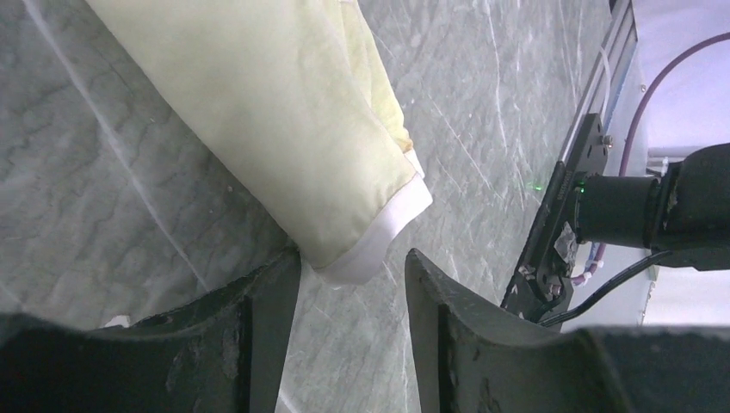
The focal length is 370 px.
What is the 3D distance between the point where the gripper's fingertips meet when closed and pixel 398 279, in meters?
0.060

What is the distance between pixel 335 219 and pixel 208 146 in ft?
0.163

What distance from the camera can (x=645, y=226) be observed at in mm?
296

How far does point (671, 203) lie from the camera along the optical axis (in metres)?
0.282

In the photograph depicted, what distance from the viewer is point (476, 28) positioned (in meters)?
0.230

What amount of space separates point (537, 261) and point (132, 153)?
297 millimetres

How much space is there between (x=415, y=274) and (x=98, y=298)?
0.095m

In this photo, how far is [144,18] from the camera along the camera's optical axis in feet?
0.324

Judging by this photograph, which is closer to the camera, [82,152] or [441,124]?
[82,152]

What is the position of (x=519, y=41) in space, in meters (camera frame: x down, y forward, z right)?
(-0.122, 0.270, 0.114)

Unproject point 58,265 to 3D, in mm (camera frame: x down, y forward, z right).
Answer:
(16, 101, -84)

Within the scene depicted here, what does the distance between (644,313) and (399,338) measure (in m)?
0.735

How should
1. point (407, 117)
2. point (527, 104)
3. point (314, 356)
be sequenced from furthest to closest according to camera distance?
point (527, 104)
point (407, 117)
point (314, 356)

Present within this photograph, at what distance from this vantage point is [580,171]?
1.145ft

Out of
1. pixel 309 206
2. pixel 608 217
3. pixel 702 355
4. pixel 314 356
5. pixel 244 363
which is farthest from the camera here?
pixel 608 217

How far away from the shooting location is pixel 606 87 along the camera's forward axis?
41.2 cm

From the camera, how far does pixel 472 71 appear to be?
231 mm

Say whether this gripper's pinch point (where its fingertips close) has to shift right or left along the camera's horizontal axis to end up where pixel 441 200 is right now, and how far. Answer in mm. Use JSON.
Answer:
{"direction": "right", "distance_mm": 52}

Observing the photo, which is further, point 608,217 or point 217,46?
point 608,217

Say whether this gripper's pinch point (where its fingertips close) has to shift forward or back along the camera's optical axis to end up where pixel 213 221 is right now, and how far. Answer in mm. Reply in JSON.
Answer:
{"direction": "back", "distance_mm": 19}

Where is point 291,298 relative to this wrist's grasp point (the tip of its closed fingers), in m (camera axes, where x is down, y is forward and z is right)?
(0.016, -0.013, -0.021)

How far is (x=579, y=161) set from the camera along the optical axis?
0.349 metres

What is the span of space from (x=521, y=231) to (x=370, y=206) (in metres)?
0.199

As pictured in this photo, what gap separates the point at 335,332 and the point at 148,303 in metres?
0.083

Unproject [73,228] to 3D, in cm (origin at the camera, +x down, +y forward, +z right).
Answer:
(0.5, 10.3, -8.1)

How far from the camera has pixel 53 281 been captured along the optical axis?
101mm

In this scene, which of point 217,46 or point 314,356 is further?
point 314,356
